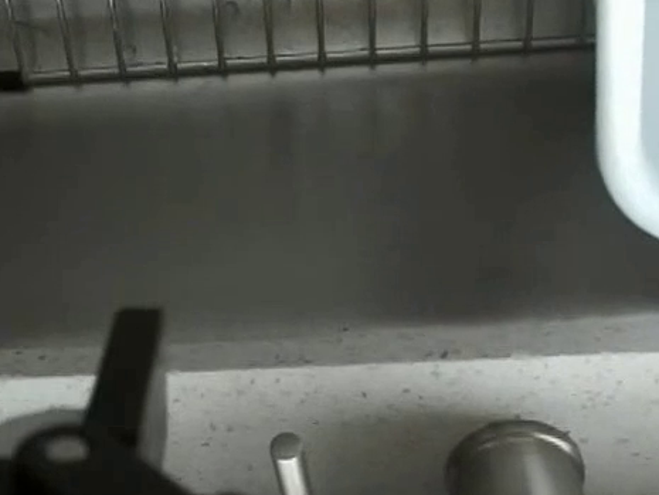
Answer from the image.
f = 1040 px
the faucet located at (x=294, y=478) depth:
0.315 m.
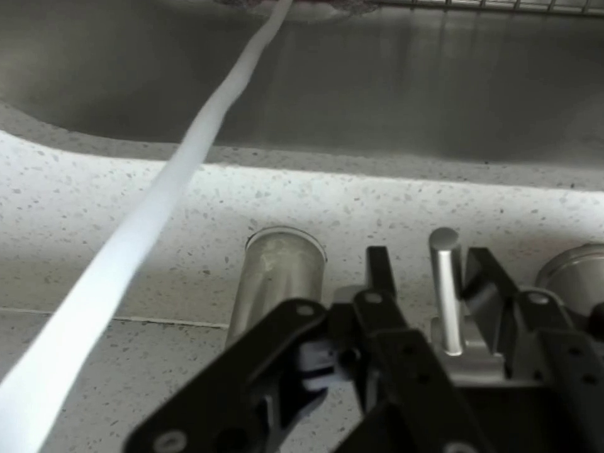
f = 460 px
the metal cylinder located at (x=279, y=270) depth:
0.229 m.
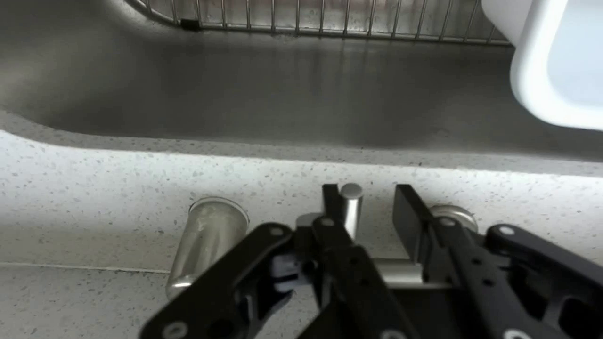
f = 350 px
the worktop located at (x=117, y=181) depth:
0.243 m.
